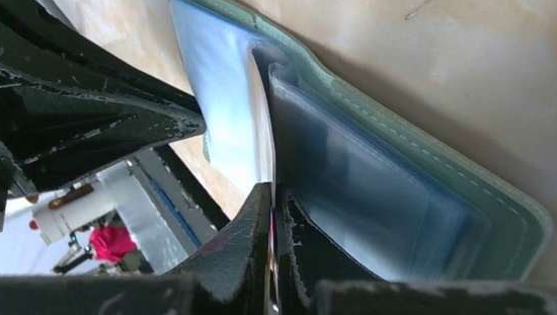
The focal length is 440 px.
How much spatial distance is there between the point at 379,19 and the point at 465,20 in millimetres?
22

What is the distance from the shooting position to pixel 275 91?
0.13m

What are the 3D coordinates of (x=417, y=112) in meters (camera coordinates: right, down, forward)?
(0.033, -0.010, 0.101)

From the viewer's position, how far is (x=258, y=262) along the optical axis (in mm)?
88

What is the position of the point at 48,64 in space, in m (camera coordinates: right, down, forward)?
(-0.082, -0.033, 0.155)

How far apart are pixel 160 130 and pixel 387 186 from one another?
0.12 metres

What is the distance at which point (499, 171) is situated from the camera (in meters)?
0.09

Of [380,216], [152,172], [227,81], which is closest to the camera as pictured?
[380,216]

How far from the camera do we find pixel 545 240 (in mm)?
86

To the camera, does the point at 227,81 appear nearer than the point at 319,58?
No

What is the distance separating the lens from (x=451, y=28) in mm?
83

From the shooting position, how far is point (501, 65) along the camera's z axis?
7.8cm

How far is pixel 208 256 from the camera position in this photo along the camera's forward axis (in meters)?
0.09

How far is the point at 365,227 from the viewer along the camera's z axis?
0.421 feet

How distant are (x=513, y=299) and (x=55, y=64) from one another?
165 mm

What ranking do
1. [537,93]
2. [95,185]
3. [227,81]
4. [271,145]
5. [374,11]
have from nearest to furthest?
[537,93] < [374,11] < [271,145] < [227,81] < [95,185]

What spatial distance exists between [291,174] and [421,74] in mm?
66

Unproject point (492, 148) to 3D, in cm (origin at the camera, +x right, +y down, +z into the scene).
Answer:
(4.4, -0.2, 8.8)

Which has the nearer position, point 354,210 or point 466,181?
point 466,181

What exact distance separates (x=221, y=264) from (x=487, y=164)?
2.31 inches

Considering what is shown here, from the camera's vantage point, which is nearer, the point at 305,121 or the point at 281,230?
the point at 281,230

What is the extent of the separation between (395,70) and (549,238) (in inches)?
1.87

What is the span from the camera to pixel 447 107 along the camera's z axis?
0.09 meters
